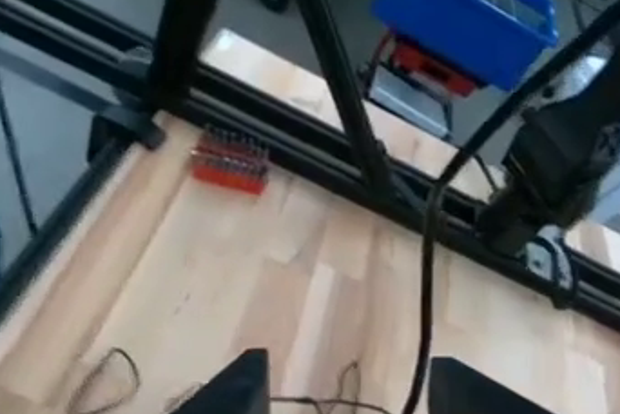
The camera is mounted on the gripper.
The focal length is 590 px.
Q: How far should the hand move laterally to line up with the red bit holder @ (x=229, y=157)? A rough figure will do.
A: Left: 3 inches.
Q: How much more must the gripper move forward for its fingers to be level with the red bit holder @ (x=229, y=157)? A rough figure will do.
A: 17 inches.
